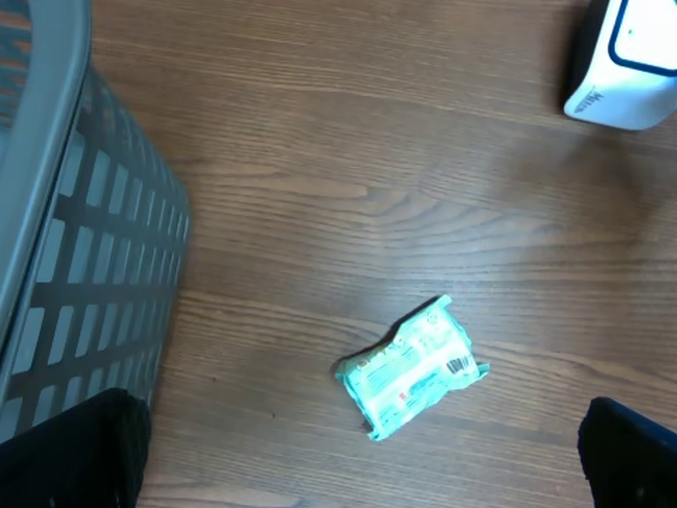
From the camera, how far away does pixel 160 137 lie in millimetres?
434

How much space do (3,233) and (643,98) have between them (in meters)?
0.448

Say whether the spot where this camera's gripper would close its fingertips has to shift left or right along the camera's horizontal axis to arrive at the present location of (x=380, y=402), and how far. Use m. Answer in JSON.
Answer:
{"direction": "right", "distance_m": 0.031}

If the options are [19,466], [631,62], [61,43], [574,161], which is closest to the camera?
[19,466]

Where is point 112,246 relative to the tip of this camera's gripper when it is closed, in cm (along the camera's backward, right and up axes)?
(-14.5, -12.0, 3.8)

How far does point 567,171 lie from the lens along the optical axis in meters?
0.426

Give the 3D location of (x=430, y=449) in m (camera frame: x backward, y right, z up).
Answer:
(-0.403, 0.083, -0.174)

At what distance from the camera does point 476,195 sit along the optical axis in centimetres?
42.5

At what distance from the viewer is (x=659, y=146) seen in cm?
42.8

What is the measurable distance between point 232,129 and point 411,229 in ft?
0.629

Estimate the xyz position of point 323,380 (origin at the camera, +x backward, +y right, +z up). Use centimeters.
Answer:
(-41.0, -1.3, -11.3)

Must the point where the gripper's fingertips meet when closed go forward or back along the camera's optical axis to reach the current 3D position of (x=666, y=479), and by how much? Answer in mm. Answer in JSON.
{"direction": "back", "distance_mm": 27}

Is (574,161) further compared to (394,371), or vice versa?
(574,161)

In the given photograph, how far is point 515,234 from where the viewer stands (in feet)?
1.381

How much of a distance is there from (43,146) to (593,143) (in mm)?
448

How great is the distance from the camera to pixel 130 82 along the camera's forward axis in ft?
1.445

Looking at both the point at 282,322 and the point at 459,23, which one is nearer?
the point at 282,322

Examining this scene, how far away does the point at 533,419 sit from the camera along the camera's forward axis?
40.5cm

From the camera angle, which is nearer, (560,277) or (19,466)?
(19,466)

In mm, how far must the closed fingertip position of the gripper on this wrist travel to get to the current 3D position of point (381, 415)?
297

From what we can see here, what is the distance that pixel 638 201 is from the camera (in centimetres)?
42.3

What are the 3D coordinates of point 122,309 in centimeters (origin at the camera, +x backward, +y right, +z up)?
(-26.7, -12.3, -3.2)

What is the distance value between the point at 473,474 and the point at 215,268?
296 mm

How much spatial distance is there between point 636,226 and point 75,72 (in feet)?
1.506

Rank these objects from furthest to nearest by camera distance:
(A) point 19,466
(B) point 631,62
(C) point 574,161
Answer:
1. (C) point 574,161
2. (B) point 631,62
3. (A) point 19,466

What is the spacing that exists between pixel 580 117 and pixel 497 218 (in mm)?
127

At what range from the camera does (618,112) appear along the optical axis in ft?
1.315
